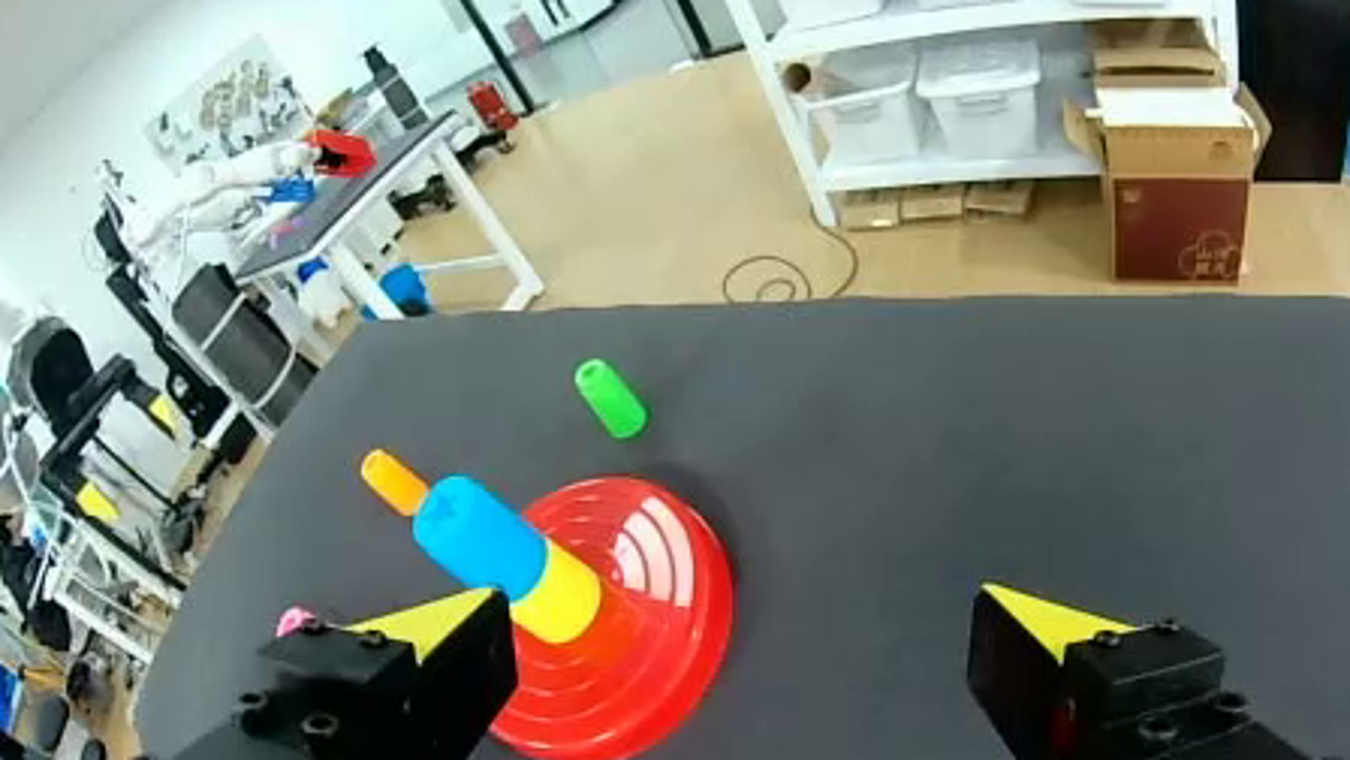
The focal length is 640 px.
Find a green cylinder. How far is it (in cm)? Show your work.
Pixel: (613, 402)
Edge pixels: (583, 363), (637, 432)
Size in pixels = √((637 - 583)² + (432 - 363)²) = 88 px
Physical size ≈ 5.8 cm
Distance = focal length · physical size / size in pixels = 640 · 5.8 / 88 = 42.2 cm
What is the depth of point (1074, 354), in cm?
33.2
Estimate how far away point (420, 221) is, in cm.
356.1
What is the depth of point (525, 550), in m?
0.27
